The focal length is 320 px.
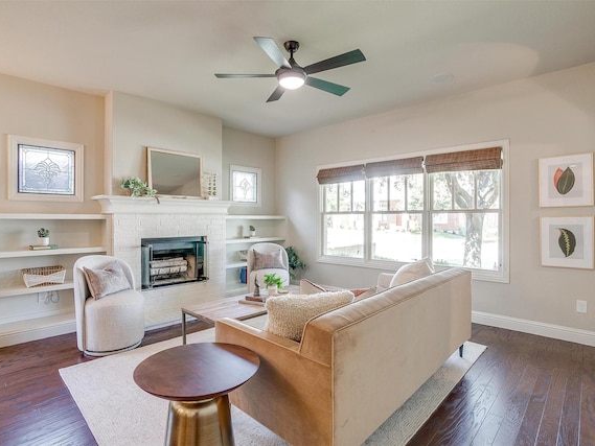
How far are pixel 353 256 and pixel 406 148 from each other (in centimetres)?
192

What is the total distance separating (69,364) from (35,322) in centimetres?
115

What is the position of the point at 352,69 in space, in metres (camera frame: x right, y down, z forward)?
(0.60, -1.68, 3.52)

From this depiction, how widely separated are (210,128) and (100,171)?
168 cm

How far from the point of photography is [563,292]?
3.61 meters

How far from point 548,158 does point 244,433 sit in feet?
13.5

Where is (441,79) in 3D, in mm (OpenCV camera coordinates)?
(1695, -1685, 3805)

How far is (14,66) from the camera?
135 inches

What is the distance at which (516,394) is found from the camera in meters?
2.50

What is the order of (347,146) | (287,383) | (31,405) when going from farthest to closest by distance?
(347,146) → (31,405) → (287,383)

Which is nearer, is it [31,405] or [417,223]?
[31,405]

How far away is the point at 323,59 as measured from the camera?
3282mm

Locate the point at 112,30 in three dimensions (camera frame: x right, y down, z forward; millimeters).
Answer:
(-1606, -1669, 2772)

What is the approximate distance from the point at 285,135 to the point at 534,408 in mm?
5402

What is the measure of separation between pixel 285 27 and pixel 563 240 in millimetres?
3644

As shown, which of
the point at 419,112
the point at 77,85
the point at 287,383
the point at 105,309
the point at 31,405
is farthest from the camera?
the point at 419,112

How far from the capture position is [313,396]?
154cm

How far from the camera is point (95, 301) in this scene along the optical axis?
3.22m

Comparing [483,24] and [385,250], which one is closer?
[483,24]

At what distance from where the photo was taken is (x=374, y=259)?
5.20m

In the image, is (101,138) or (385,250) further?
(385,250)

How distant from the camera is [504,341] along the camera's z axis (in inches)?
140

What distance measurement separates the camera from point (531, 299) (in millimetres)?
3803
